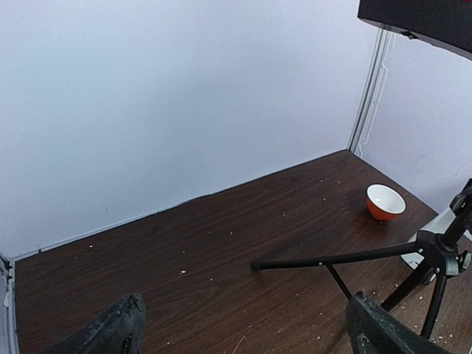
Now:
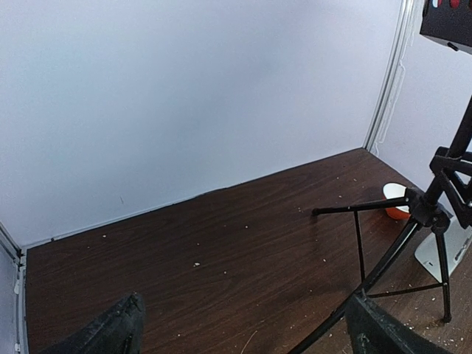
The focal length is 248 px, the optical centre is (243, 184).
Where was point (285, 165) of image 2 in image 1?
[268, 170]
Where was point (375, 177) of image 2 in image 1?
[359, 179]
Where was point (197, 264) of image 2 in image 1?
[183, 272]
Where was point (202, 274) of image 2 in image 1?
[188, 282]
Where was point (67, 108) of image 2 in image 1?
[50, 120]
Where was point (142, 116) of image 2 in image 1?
[125, 125]
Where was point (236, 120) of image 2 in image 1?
[218, 127]
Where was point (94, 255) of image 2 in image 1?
[81, 266]
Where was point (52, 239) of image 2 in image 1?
[40, 250]
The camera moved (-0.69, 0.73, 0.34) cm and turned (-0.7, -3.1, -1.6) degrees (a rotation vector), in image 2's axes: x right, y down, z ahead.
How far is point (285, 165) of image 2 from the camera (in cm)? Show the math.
Same point in image 1: (268, 170)
Lens distortion: small
Without the rotation = (268, 170) rotated by (0.7, 3.1, 1.6) degrees = (282, 168)
Shift in x = 282 − 285 = -3 px, too small to triangulate
Estimated depth ≈ 71.1 cm
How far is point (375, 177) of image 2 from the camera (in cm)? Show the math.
Same point in image 1: (359, 179)
Lens distortion: too large to triangulate
Estimated depth ≈ 72.1 cm
